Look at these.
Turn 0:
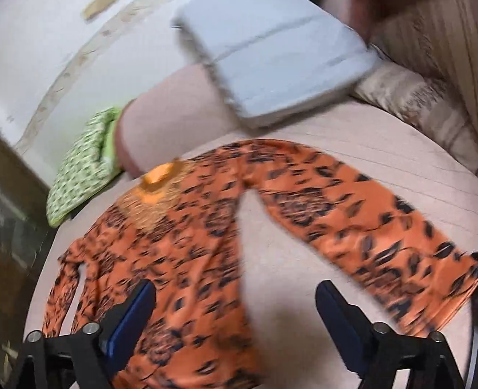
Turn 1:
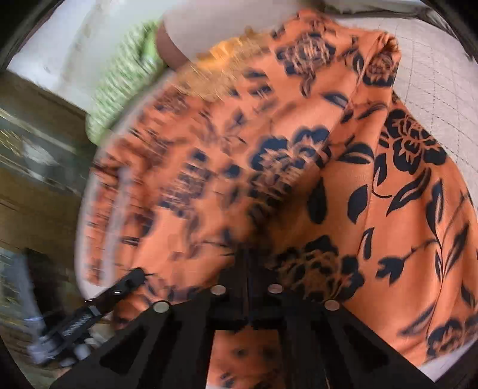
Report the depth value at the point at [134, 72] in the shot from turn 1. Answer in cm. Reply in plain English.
Seen from the camera, the point at [134, 72] in the shot from turn 1 lies at a depth of 39.8 cm.

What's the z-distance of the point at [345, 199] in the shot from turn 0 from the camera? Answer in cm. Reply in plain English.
From the lens, the point at [345, 199] in the shot from turn 0 is about 27.1 cm away.

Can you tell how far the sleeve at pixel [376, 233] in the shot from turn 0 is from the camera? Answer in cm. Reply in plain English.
The photo places the sleeve at pixel [376, 233] in the shot from turn 0 at a depth of 21.5 cm.

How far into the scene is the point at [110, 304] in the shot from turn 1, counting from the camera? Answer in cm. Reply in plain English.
The point at [110, 304] in the shot from turn 1 lies at roughly 13.6 cm from the camera.

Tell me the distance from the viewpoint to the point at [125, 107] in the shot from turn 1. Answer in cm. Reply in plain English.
The photo places the point at [125, 107] in the shot from turn 1 at a depth of 51.5 cm.

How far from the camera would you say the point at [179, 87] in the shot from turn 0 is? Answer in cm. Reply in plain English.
The point at [179, 87] in the shot from turn 0 is at a depth of 61.4 cm.

